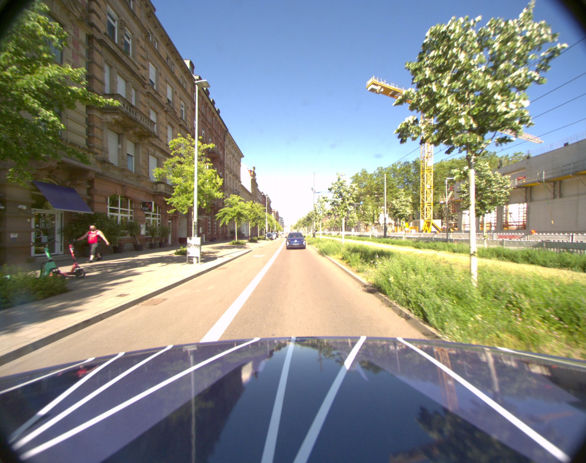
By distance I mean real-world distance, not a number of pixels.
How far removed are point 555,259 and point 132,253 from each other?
23.0 metres

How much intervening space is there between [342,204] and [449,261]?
6.70m

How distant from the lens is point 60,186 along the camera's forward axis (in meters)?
9.92

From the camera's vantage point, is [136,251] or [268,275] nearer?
[268,275]

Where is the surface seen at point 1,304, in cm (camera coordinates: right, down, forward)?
(-563, 136, 396)

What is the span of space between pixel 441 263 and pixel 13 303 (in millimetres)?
15176

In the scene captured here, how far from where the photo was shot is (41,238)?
34.5 feet

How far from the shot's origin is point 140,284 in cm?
646

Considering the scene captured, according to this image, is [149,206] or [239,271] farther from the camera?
[149,206]

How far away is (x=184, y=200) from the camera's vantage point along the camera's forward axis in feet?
40.5

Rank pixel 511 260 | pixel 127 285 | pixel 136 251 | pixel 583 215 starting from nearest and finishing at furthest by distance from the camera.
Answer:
pixel 127 285 → pixel 511 260 → pixel 136 251 → pixel 583 215

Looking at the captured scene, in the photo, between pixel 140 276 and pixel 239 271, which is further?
pixel 239 271

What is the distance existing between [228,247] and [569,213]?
120 ft

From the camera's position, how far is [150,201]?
16.5 meters

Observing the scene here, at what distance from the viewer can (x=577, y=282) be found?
6572mm

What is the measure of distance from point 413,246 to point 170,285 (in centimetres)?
2066

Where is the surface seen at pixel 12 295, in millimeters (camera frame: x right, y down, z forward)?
(-5541, 1205, 4051)

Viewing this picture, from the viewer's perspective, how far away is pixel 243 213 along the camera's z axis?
78.2 feet

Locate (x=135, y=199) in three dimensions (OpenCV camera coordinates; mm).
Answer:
(-11134, -2367, 14435)

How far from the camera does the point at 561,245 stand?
35.7 feet

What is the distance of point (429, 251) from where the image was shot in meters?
16.7

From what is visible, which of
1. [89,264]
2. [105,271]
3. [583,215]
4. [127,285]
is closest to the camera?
[127,285]

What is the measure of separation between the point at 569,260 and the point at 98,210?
2352cm
